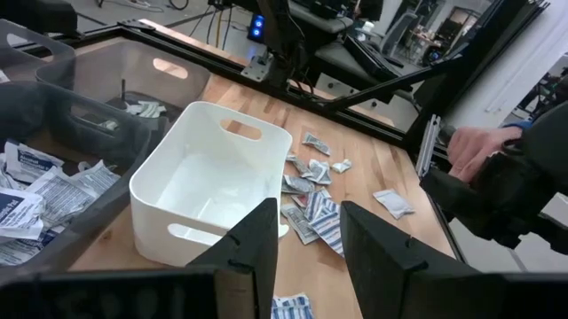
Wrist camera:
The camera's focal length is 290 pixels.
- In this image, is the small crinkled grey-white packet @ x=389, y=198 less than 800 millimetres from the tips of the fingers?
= yep
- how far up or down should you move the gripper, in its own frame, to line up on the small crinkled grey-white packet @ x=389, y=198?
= down: 175 millimetres
